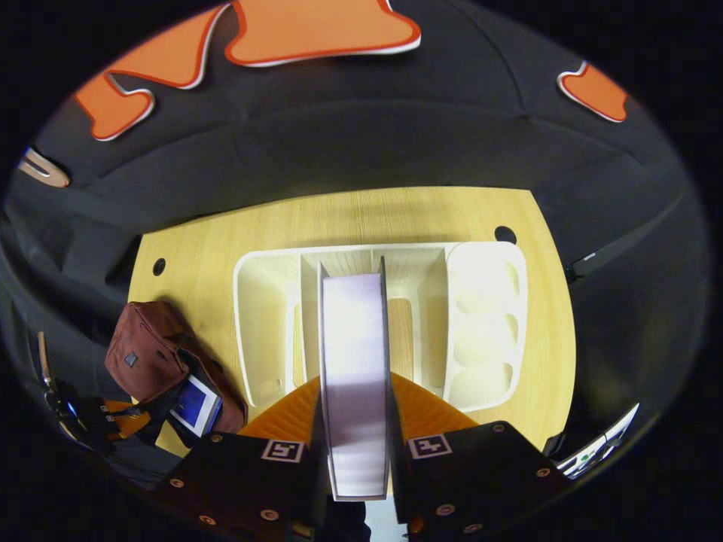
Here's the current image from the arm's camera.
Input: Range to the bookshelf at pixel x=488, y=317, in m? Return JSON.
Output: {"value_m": 0.240}
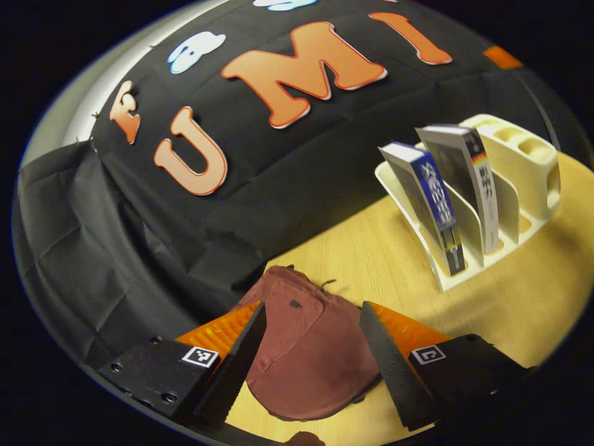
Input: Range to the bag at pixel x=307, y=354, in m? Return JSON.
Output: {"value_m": 0.268}
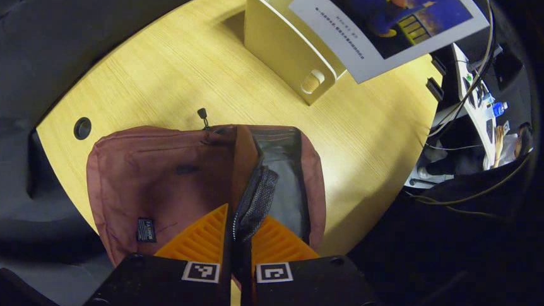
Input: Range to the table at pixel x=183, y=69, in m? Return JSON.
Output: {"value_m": 0.371}
